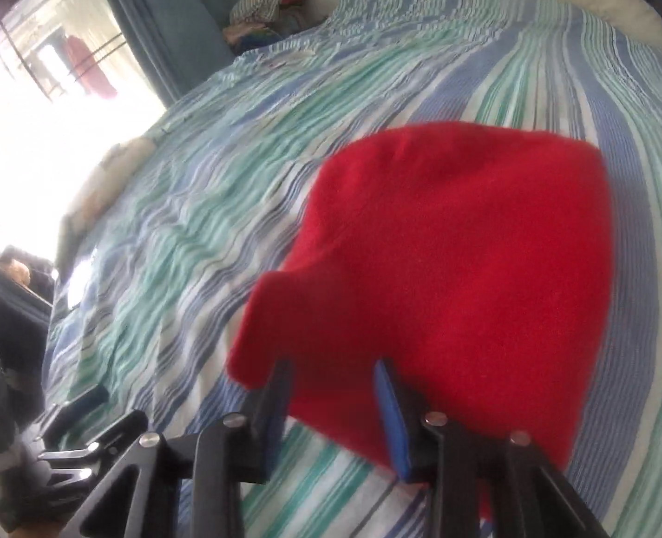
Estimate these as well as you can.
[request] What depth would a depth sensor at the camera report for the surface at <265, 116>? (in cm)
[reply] 37.0 cm
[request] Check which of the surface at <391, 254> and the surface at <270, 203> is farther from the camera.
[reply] the surface at <270, 203>
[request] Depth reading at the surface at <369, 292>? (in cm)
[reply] 14.2 cm
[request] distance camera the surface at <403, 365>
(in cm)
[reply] 12.0 cm
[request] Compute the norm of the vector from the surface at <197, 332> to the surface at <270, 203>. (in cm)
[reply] 12.2 cm
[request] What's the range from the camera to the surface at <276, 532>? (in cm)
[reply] 9.8 cm
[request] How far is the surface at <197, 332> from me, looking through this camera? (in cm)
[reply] 18.4 cm
